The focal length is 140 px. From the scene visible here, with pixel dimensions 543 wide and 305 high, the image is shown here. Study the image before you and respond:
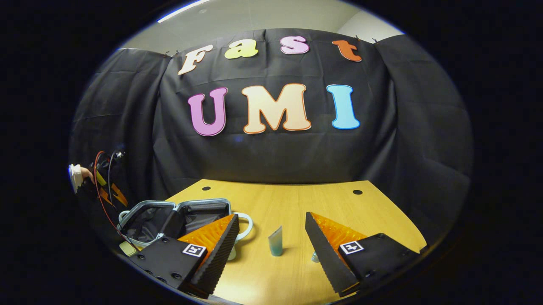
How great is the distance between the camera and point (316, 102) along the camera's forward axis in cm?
71.5

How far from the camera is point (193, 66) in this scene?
745 millimetres

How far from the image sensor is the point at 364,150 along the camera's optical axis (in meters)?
0.714

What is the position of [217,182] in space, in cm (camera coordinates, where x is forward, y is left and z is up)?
(84.3, 35.8, -20.0)

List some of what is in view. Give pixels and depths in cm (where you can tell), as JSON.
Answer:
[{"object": "table", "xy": [322, 203], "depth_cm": 57.2}, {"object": "small bottle", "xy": [314, 256]}, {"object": "open suitcase", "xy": [177, 218], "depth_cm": 36.0}, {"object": "teal tube", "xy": [275, 242], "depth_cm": 28.2}]

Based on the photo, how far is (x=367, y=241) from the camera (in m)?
0.061

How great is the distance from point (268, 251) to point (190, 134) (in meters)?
0.903

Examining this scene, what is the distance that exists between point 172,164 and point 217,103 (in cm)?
66.6

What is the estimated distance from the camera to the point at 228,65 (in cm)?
72.6

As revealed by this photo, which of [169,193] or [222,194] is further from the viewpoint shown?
[169,193]

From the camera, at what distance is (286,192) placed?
703 mm

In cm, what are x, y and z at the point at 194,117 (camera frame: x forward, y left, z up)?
(78.9, 52.1, 29.8)

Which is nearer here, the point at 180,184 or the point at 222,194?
the point at 222,194

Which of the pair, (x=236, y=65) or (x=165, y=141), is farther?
(x=165, y=141)

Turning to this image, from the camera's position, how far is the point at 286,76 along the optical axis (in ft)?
2.328

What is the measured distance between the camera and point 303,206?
1.855ft

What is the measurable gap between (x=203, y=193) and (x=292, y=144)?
1.980ft

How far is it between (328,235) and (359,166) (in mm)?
817
